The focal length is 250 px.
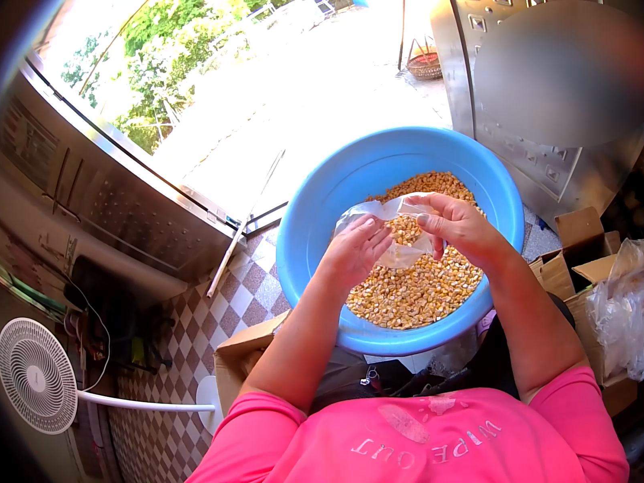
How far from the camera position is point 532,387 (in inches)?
7.53

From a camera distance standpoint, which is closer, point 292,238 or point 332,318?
point 332,318

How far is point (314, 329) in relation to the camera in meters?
0.33

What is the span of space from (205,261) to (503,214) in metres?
1.52

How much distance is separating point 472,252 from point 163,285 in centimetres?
178.2

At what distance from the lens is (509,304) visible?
0.23 metres

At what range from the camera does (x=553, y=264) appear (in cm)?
37.9

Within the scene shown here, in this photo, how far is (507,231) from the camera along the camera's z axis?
31.4cm

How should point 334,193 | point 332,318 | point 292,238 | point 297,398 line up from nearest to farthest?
1. point 297,398
2. point 332,318
3. point 292,238
4. point 334,193

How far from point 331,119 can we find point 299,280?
74.52 inches

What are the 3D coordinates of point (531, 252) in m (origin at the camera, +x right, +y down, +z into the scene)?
(0.723, 0.032, 0.632)

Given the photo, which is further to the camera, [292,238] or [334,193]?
[334,193]

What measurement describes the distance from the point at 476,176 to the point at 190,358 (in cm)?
159.7

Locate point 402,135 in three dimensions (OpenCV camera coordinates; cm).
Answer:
(16.5, -22.6, 46.8)

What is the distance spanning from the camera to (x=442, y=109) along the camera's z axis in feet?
4.42

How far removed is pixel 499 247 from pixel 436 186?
31.8 centimetres

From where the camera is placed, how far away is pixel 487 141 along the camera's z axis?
0.67 meters

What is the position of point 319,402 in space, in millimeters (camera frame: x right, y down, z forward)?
(-9, 244, 319)

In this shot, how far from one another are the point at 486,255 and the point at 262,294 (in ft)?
3.46

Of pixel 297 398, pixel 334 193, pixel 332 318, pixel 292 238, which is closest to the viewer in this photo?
pixel 297 398

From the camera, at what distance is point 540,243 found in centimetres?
62.1

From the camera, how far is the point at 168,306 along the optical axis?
150.5 centimetres
